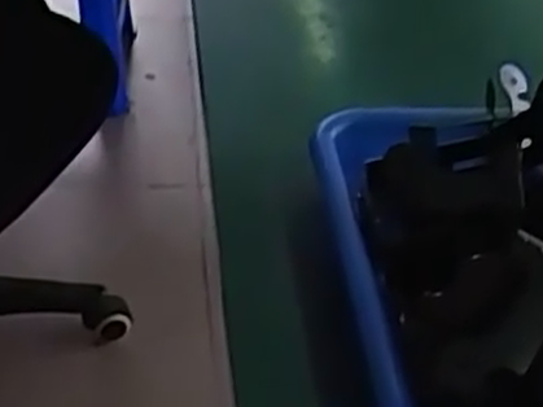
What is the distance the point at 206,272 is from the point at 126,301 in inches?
4.64

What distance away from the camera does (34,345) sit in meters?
1.391

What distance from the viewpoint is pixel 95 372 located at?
55.75 inches

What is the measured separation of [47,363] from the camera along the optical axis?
139.4 centimetres

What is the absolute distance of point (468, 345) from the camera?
32.1 cm

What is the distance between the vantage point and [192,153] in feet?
5.864

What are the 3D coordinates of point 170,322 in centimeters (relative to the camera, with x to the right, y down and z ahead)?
(-14.0, 16.5, 140.4)

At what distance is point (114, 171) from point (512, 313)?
152.7 centimetres

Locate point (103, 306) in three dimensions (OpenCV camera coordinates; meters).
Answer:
(-0.232, 0.142, 1.392)

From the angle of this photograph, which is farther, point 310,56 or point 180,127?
point 180,127

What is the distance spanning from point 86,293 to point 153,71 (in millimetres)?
789

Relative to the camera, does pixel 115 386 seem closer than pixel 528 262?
No

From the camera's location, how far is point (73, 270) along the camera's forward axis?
1389 millimetres

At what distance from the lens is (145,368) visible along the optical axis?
142.1 centimetres

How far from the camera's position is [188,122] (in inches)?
74.52

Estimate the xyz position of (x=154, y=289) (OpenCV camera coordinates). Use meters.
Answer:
(-0.161, 0.119, 1.395)

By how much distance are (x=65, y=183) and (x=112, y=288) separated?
1.531 feet

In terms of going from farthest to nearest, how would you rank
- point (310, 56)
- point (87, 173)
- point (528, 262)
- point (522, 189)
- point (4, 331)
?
1. point (87, 173)
2. point (4, 331)
3. point (310, 56)
4. point (522, 189)
5. point (528, 262)

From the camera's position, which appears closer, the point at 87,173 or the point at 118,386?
the point at 118,386

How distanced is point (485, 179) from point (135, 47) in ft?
5.879

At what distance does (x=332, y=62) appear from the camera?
0.561 meters

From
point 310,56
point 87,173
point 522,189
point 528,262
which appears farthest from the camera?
point 87,173
